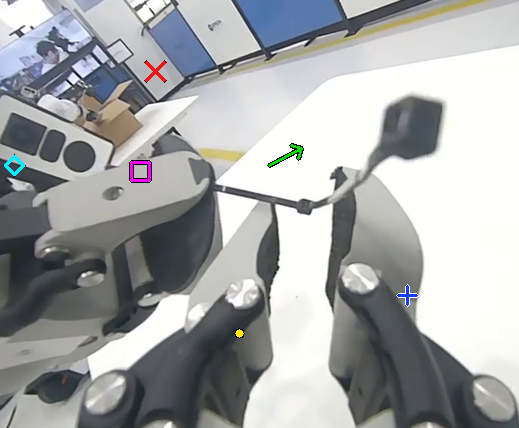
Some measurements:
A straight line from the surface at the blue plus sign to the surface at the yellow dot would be 1.7in long.
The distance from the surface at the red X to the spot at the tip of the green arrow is 182.4in.
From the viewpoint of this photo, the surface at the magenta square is 5.2in away.
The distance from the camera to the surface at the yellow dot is 3.3in.
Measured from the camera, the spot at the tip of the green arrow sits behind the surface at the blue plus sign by 17.3in.
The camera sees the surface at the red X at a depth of 183.1in.
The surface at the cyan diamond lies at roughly 8.4in from the camera.
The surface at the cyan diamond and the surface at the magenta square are 4.7in apart.
